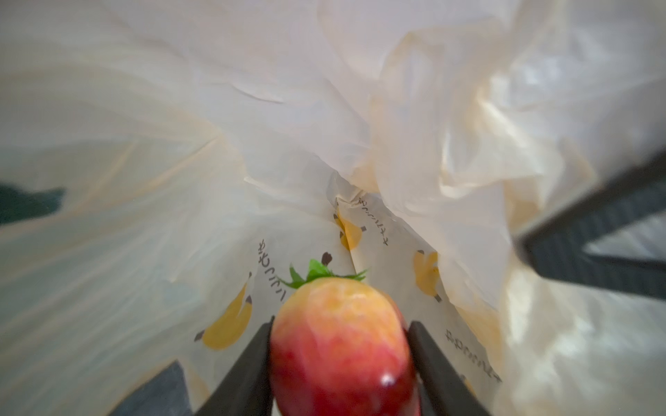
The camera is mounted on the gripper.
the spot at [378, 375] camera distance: 6.8 cm
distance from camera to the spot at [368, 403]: 6.6 cm
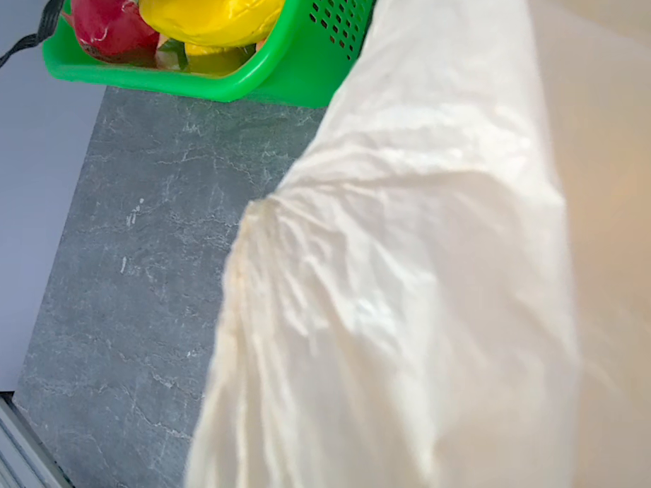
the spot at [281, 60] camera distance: 33.2 cm
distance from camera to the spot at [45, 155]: 71.0 cm
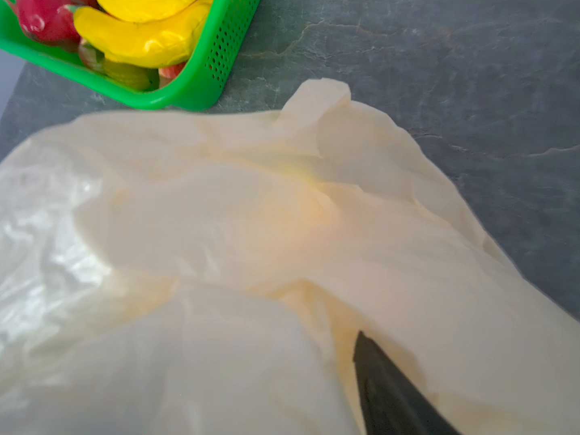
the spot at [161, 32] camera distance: 24.1 cm
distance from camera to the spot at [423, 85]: 27.4 cm
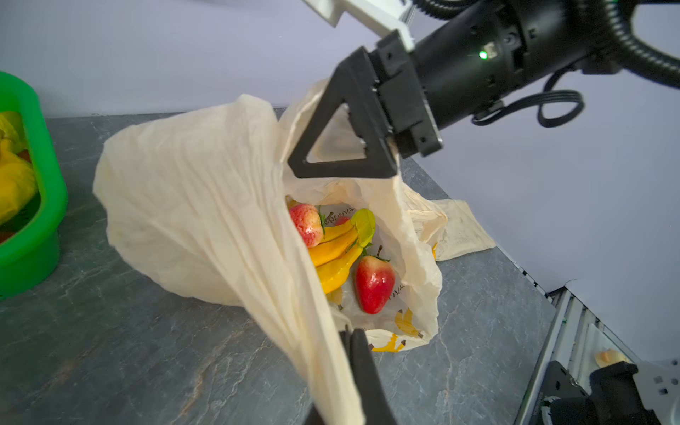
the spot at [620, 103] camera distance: 43.0 cm
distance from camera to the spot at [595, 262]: 50.9 cm
